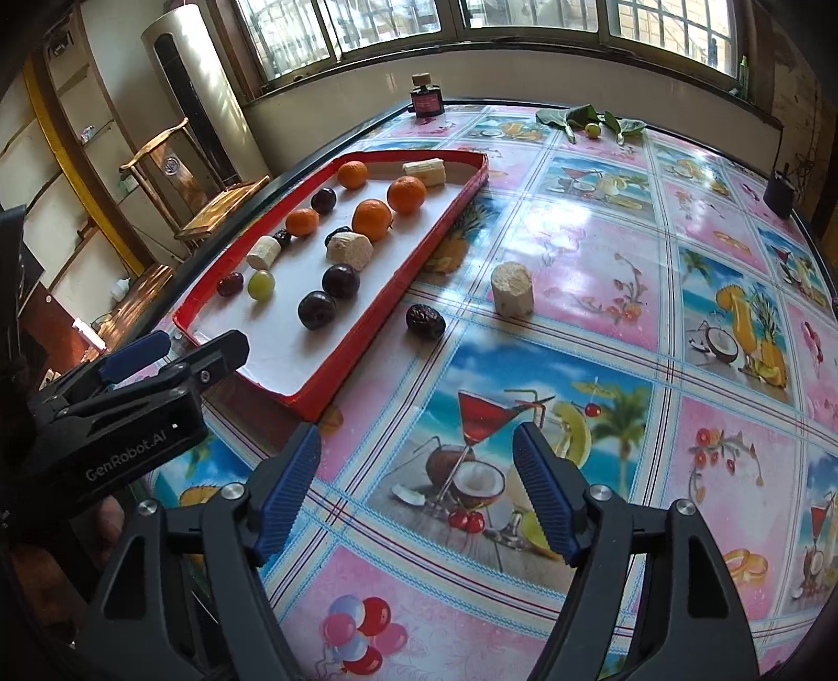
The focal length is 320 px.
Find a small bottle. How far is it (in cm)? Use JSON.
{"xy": [426, 100], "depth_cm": 46.6}
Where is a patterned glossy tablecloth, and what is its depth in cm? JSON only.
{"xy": [603, 419], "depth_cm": 14.9}
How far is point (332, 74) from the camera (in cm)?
110.7
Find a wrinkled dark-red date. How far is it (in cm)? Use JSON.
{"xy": [426, 322], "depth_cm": 19.0}
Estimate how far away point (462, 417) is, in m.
0.169
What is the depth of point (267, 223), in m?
0.309
